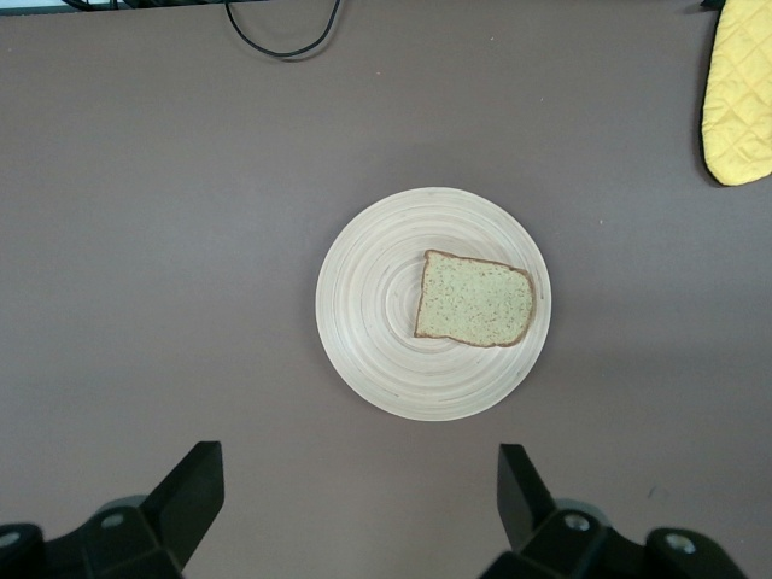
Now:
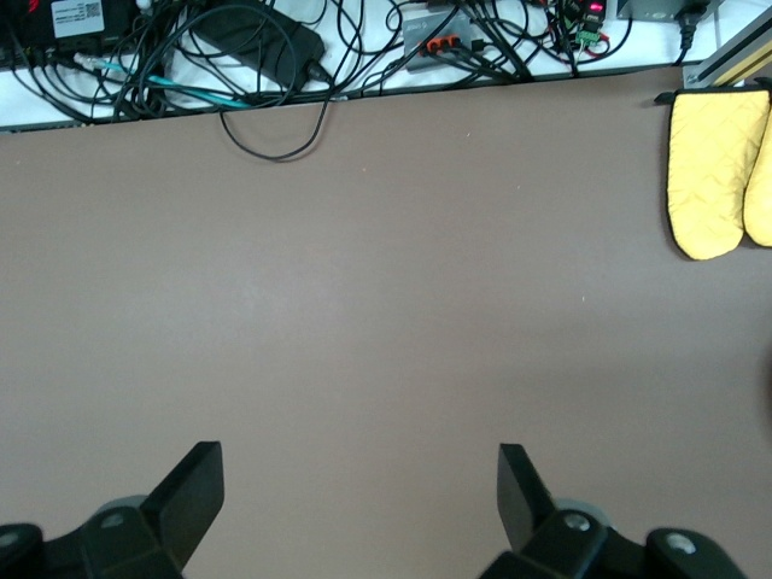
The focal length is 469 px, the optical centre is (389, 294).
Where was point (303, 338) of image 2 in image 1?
[307, 249]
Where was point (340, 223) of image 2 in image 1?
[350, 130]
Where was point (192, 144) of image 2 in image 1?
[195, 37]
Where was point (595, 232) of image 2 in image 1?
[619, 151]
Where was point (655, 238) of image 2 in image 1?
[684, 159]
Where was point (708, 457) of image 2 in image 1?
[713, 390]
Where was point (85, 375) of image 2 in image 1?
[85, 278]
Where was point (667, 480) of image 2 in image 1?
[669, 411]
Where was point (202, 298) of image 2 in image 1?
[204, 204]
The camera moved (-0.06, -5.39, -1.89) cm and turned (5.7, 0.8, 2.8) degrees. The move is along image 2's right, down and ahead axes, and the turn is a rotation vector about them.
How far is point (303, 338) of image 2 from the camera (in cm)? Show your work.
Match in image 1: (307, 249)
Lens distortion: small
With the camera's turn undone = (307, 249) rotated by (-5.7, -0.8, -2.8) degrees = (300, 300)
Disparity in y = 300 − 338 = -38 px
Pixels from centre = 300 − 294 = 6 px
Depth = (focal length × move down − pixels from centre × move ahead) / disparity = (469 × (-5.39) − 6 × (-1.89)) / (-38) = (-2527.91 − (-11.34)) / (-38) = -2516.57 / (-38) = 66.2 cm
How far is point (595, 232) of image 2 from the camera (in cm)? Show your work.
Match in image 1: (619, 151)
Lens distortion: small
With the camera's turn undone = (619, 151) rotated by (-5.7, -0.8, -2.8) degrees = (599, 191)
Disparity in y = 191 − 232 = -41 px
Pixels from centre = 191 − 294 = -103 px
Depth = (focal length × move down − pixels from centre × move ahead) / disparity = (469 × (-5.39) − (-103) × (-1.89)) / (-41) = (-2527.91 − 194.67) / (-41) = -2722.58 / (-41) = 66.4 cm
